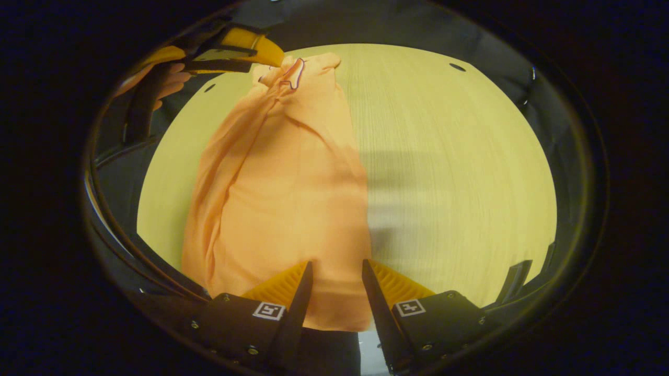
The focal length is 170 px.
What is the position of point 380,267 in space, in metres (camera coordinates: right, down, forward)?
(0.033, 0.063, 0.109)

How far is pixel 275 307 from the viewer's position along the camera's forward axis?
6.3cm

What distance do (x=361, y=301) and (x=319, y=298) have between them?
0.036 meters

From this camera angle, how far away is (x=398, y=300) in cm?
7.3

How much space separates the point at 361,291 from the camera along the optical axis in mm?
115

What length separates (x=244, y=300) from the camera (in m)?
0.063

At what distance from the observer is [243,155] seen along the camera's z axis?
0.544 feet

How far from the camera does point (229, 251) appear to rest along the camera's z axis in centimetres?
13.6

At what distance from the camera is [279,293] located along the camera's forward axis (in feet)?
0.278

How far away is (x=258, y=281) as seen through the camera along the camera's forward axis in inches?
4.84

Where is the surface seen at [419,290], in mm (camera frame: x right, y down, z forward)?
(54, 71, 79)

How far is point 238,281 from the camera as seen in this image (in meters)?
0.124

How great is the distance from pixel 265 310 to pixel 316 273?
0.068 m

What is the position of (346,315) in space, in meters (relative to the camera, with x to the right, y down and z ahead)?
(0.009, 0.120, 0.107)
